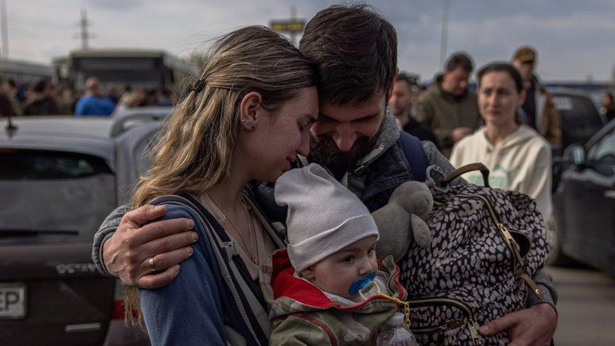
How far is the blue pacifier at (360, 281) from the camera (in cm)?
159.0
